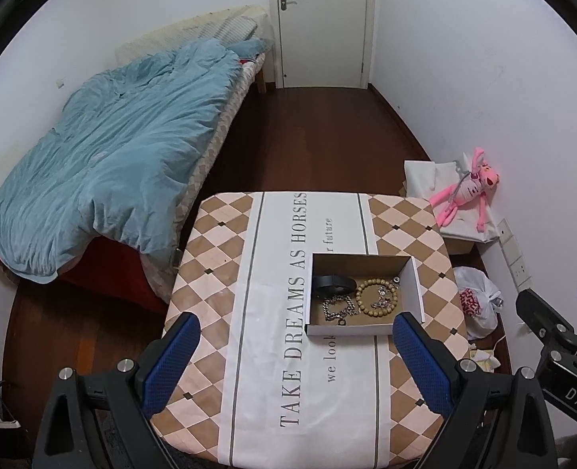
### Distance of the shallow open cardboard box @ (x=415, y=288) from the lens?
35 cm

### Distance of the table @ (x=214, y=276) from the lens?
46 cm

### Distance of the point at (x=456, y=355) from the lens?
32 cm

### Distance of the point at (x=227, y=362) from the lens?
36 cm

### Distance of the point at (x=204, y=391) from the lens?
33 cm

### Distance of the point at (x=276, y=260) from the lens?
47 cm

